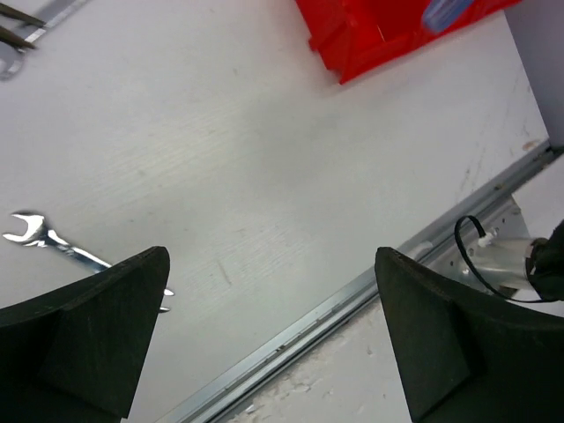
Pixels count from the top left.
* **forward distance from the gripper tips along the approach axis to the wrench located at [40, 235]:** 3 inches.
* **TCP lateral offset to the wrench located at [40, 235]:** 8 inches to the left.
